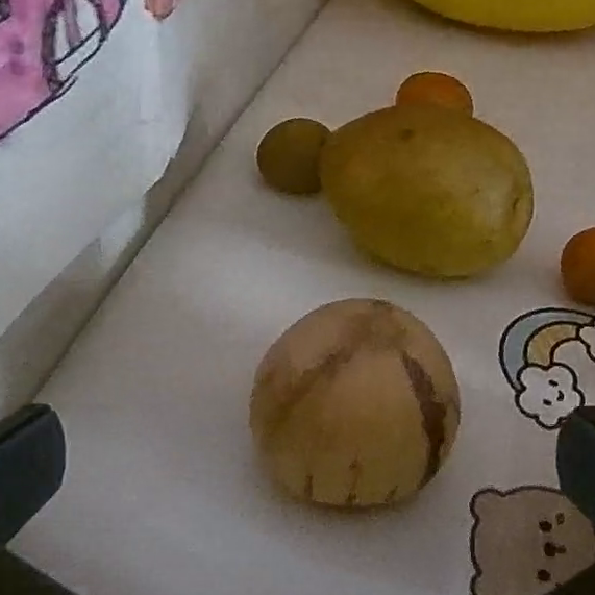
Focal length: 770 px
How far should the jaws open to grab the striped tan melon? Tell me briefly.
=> Just about 46 mm.
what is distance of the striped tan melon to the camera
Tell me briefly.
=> Looks like 154 mm.
